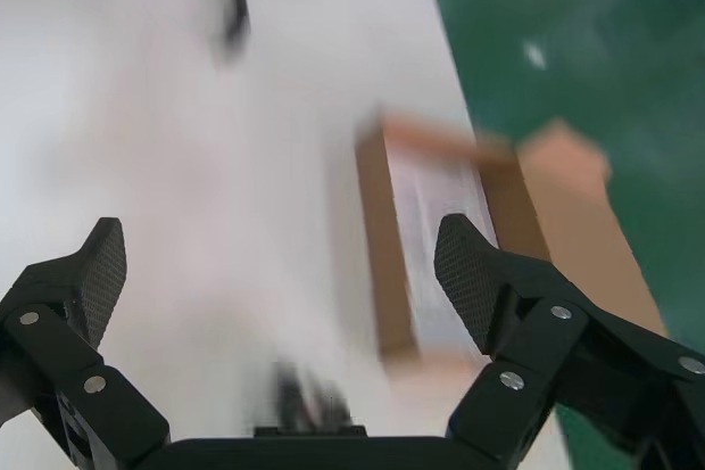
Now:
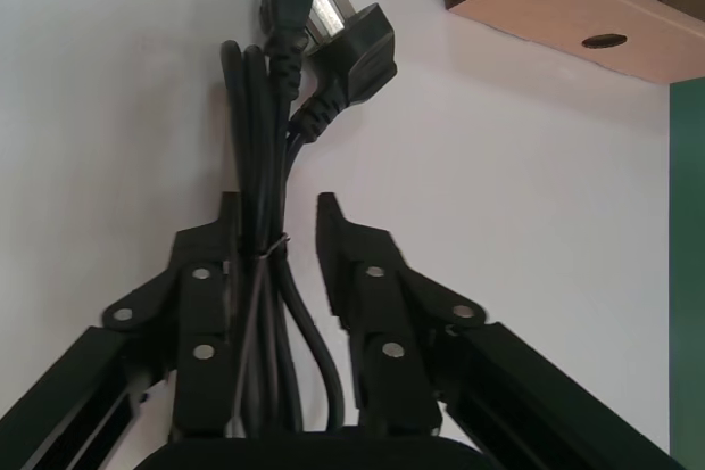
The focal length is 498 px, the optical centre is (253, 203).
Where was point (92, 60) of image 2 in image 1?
[189, 395]
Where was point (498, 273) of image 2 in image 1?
out of view
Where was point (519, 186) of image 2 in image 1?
hidden
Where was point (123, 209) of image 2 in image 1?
out of view
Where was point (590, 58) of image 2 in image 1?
hidden
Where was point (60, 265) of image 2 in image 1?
out of view
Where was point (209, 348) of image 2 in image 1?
on the gripper
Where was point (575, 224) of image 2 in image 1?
hidden
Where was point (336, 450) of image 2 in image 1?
on the gripper
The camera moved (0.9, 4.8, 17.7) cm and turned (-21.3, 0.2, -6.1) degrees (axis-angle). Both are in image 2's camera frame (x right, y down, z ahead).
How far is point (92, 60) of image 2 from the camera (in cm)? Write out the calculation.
In image 1: (189, 395)
Lens distortion: small
Without the rotation = (189, 395) rotated by (21.3, -0.2, 6.1) degrees = (182, 194)
Parallax in y = 194 - 60 = 134 px
Pixels from centre = 194 - 203 = -9 px
Depth = (focal length × move down - pixels from centre × move ahead) / parallax = (498 × 4.8 - (-9) × 17.7) / 134 = (2390.4 - (-159.3)) / 134 = 2549.7 / 134 = 19.0 cm
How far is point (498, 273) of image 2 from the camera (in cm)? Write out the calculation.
In image 1: out of view, so can't triangulate
Estimated depth ≈ 25.8 cm
